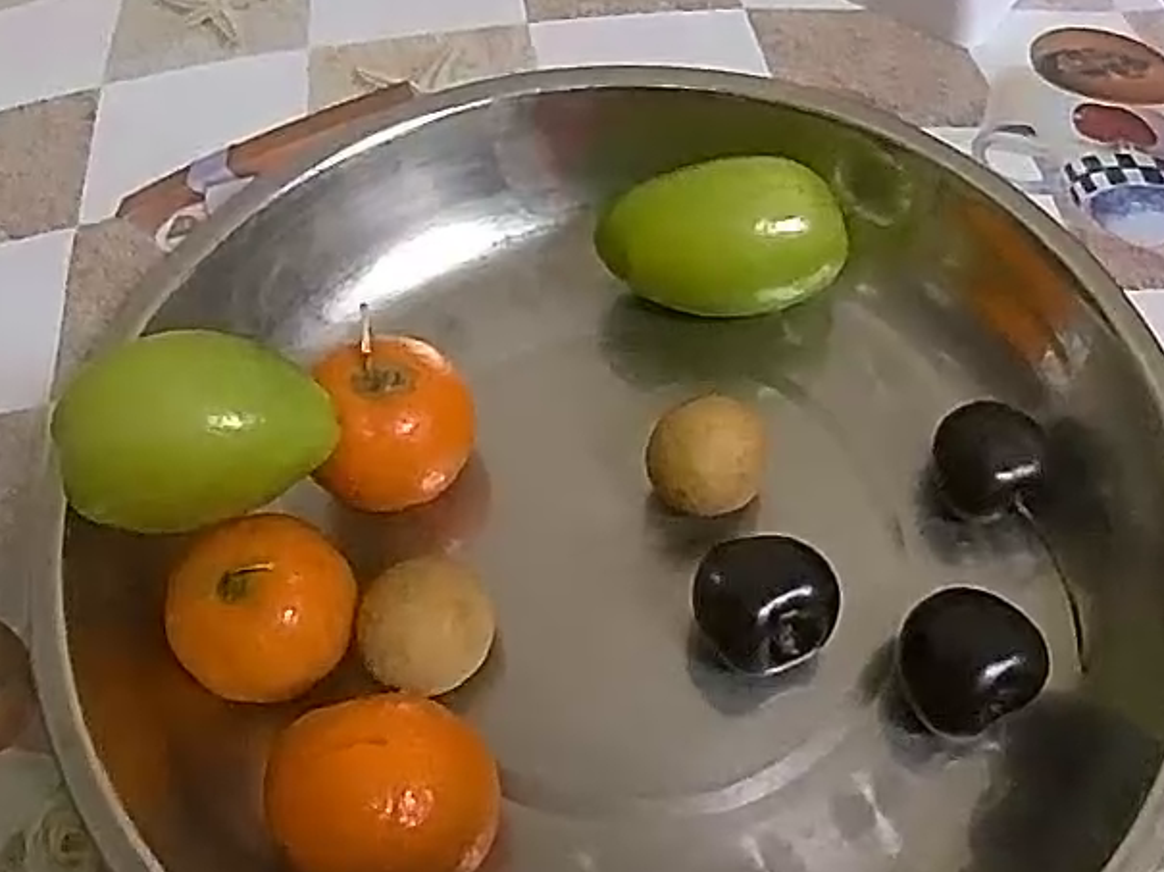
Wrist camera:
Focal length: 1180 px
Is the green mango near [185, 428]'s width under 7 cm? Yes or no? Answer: Yes
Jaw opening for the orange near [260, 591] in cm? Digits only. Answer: 3.6
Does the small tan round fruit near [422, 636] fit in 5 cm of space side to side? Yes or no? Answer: Yes
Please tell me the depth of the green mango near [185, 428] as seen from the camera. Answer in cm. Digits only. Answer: 20.8
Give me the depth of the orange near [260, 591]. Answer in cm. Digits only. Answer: 21.7
